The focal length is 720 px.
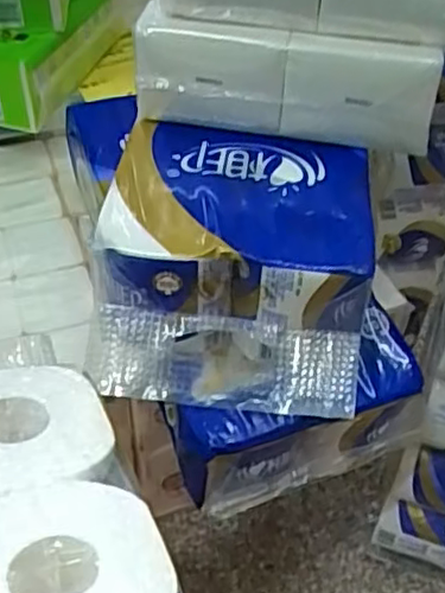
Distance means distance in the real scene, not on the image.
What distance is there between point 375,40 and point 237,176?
0.161m

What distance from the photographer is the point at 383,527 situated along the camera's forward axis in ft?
2.658

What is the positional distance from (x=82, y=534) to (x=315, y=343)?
245mm

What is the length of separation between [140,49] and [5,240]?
335 millimetres

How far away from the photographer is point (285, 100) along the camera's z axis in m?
0.595

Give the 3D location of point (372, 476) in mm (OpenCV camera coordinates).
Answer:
(194, 232, 933)

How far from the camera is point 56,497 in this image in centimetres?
35.6

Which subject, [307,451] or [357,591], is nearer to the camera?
[307,451]

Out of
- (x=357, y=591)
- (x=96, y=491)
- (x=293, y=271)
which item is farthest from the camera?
(x=357, y=591)

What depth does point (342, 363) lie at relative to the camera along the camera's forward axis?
52.4cm

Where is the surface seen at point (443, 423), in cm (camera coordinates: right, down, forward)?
(20.7, 12.0, 66.9)

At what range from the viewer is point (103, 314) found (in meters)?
0.546

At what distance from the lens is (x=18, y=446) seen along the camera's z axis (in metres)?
0.380

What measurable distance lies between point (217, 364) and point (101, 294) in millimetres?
107

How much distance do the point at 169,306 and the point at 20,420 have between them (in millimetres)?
167

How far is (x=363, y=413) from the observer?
0.591 metres

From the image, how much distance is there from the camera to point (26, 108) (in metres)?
0.882

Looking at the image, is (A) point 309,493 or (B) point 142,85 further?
(A) point 309,493

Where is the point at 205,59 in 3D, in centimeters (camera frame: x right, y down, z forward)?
(-1.4, -19.5, 58.6)

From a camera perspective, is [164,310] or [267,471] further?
[267,471]

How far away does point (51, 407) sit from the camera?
40.5 centimetres

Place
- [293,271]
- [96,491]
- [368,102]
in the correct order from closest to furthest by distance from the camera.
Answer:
[96,491]
[293,271]
[368,102]

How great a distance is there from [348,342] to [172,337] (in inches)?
5.09
